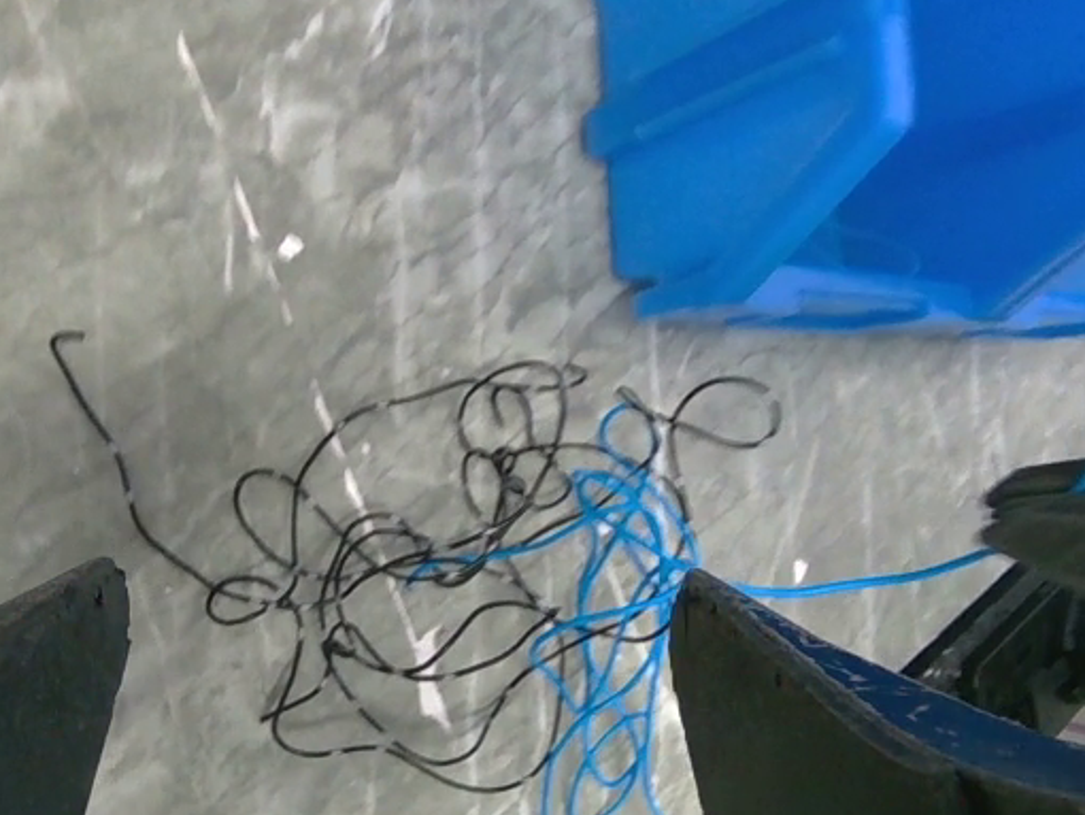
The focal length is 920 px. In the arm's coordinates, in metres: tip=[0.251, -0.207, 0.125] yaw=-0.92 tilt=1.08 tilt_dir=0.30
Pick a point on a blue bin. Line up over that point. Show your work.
Blue bin: pixel (930, 145)
Where the gripper would land: (188, 570)
Gap right in the image ≈ 0.266 m
Gap up in the image ≈ 0.163 m
Image right, in the arm's axes = (cos(yaw), sin(yaw)) = (cos(-0.92), sin(-0.92)) = (0.606, -0.796)
Image up, in the arm's axes = (-sin(yaw), cos(yaw)) = (0.796, 0.606)
Move = gap right × image right + gap up × image up = 0.266 × (0.606, -0.796) + 0.163 × (0.796, 0.606) = (0.291, -0.113) m
New position = tip + move = (0.251, -0.207) + (0.291, -0.113) = (0.542, -0.320) m
Length of the move = √(0.291² + (-0.113)²) = 0.312 m
Lined up before moving (within 0.02 m)? 0.312 ≥ 0.02, so no
